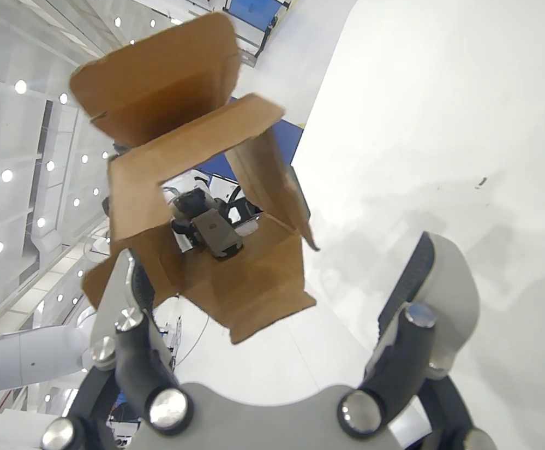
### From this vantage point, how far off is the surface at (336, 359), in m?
1.33 m from the camera.

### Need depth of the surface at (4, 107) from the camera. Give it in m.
Looks like 4.00 m.

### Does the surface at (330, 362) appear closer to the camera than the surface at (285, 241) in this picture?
no

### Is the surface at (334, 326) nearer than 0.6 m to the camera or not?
no

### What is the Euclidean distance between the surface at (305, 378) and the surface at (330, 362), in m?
0.22 m or so.

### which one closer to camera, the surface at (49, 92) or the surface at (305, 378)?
The surface at (305, 378) is the nearer one.

